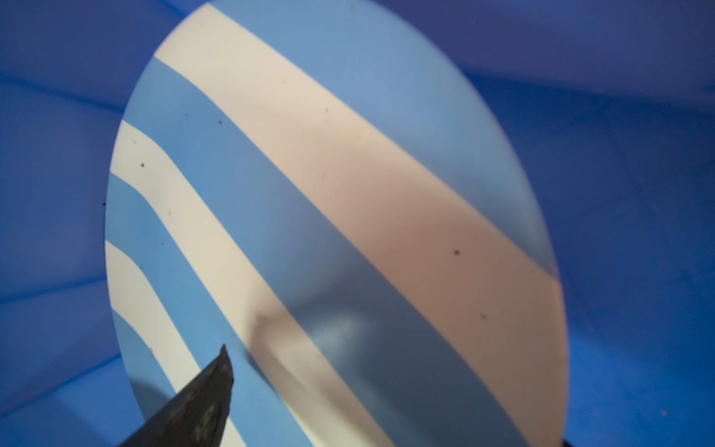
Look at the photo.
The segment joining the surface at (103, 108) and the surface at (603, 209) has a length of 237 millimetres.
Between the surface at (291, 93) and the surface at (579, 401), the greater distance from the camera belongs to the surface at (579, 401).
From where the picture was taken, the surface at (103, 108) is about 123 millimetres away.
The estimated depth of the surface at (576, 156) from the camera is 111 millimetres.
